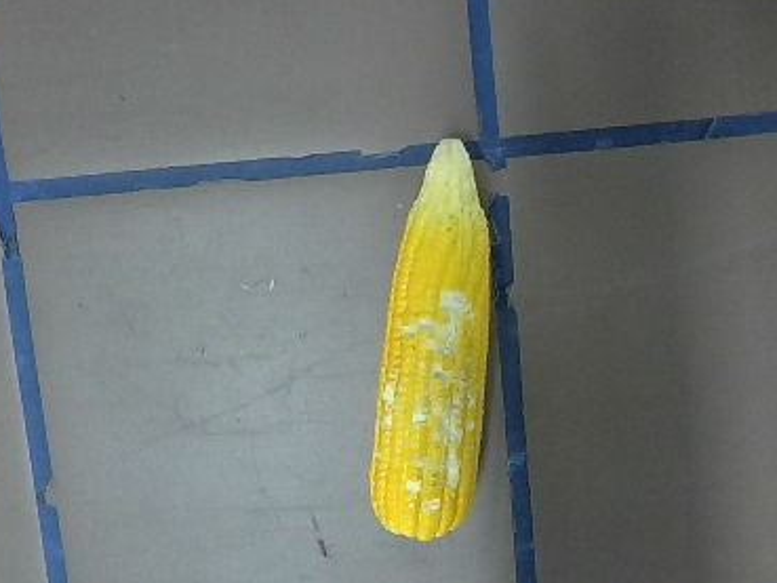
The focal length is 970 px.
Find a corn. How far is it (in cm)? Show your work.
Location: (430, 407)
Endpoints: (416, 537), (460, 141)
Size in pixels = √((460 - 416)² + (537 - 141)²) = 398 px
True size ≈ 18.5 cm
Distance from the camera = focal length · true size / size in pixels = 970 · 18.5 / 398 = 45.1 cm
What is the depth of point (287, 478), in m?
0.50
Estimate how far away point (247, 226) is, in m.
0.48
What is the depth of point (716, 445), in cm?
49.3
